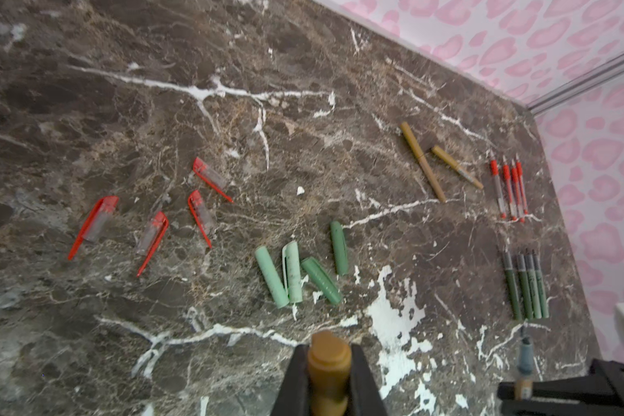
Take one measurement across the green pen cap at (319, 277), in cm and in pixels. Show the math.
Real size ≈ 5.8 cm
Opposite edges: (305, 258), (339, 302)
Size in pixels = √((339 − 305)² + (302 − 258)²) = 56 px
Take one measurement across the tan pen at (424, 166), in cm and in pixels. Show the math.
Real size ≈ 13.7 cm
Opposite edges: (402, 123), (443, 202)
Size in pixels = √((443 − 402)² + (202 − 123)²) = 89 px
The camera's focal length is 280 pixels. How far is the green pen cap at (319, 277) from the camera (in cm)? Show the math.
Distance = focal length × real size / size in pixels = 280 × 5.8 / 56 = 29.0 cm
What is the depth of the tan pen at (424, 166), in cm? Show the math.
Distance = focal length × real size / size in pixels = 280 × 13.7 / 89 = 43.1 cm
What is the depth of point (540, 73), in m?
0.677
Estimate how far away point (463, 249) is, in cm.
45.2
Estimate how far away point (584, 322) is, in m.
0.616
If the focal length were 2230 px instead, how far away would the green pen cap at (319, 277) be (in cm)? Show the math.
Distance = focal length × real size / size in pixels = 2230 × 5.8 / 56 = 231.0 cm
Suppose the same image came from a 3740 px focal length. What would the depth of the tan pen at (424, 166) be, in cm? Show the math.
Distance = focal length × real size / size in pixels = 3740 × 13.7 / 89 = 575.7 cm
